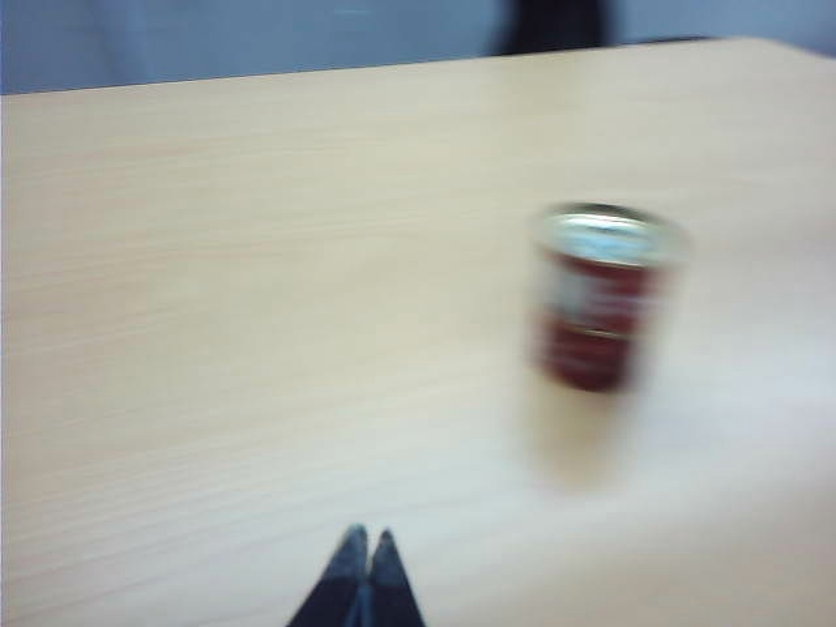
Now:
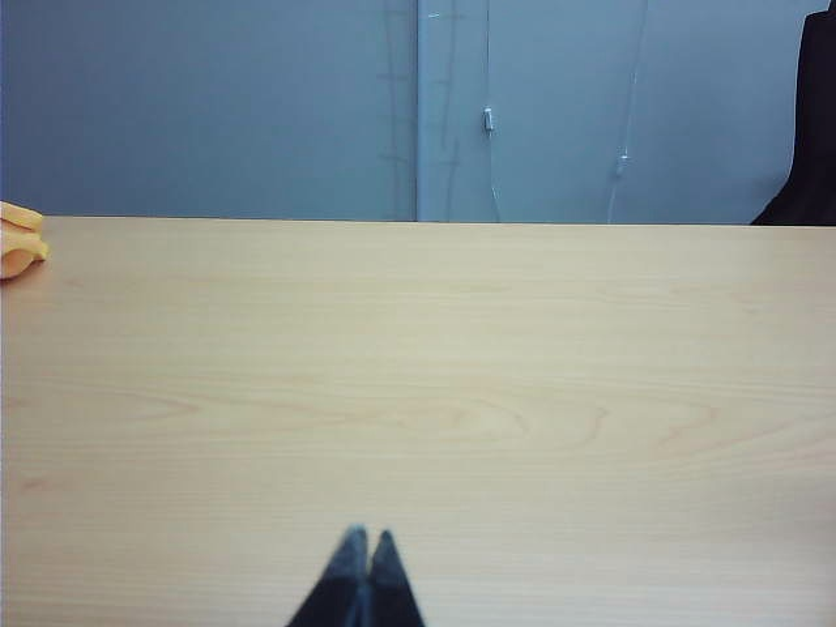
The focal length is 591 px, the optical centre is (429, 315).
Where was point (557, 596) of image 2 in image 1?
[250, 439]
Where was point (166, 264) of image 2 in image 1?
out of view
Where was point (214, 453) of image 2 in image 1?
out of view
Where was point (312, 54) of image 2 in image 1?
out of view
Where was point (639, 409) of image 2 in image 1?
[349, 247]
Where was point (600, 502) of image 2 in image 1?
[302, 341]
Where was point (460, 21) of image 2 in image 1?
out of view
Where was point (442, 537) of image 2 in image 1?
[122, 416]
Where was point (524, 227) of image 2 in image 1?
[238, 81]
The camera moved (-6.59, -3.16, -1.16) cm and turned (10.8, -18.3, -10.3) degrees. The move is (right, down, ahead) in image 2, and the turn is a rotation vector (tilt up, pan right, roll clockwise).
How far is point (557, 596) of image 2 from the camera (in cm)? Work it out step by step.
Same point in image 1: (250, 439)
Lens distortion: small
Corrected for the turn = (250, 439) rotated by (-10.8, 18.3, 10.3) degrees = (410, 534)
Shift in x = 410 - 557 = -147 px
Pixels from centre = 410 - 429 = -19 px
Depth = (focal length * move right - pixels from centre * move ahead) / shift = (591 * (-6.59) - (-19) * (-1.16)) / (-147) = (-3894.69 - 22.04) / (-147) = -3916.73 / (-147) = 26.6 cm
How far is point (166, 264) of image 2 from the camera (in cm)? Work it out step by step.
Same point in image 1: out of view, so can't triangulate
Depth by eye ≈ 60.1 cm
